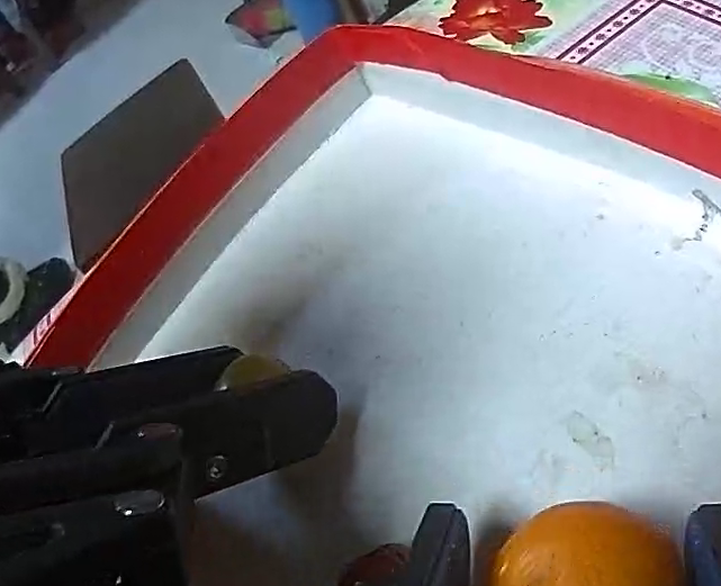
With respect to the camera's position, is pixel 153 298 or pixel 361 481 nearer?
pixel 361 481

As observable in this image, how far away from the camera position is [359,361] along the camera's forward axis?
172 millimetres

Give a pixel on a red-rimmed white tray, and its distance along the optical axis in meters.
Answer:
[575,80], 0.159 meters

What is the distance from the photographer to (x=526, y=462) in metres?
0.138

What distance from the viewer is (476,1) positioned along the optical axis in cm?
24.9

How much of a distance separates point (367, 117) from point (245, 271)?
0.215 ft

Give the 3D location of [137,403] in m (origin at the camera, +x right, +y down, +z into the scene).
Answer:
(-0.051, 0.023, 0.149)

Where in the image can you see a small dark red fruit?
(372, 569)

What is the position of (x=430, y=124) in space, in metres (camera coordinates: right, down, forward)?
(0.020, -0.053, 0.213)

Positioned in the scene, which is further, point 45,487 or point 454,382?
point 454,382

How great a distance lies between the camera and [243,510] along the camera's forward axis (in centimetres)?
16.1

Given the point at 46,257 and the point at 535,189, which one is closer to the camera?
the point at 535,189

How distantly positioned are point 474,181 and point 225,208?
0.258 ft

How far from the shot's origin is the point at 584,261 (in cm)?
16.0

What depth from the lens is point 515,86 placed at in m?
0.176

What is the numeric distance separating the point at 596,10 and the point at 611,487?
17.5 cm

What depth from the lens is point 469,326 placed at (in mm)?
164

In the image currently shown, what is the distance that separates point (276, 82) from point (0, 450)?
13.3cm

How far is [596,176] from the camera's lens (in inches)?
6.84
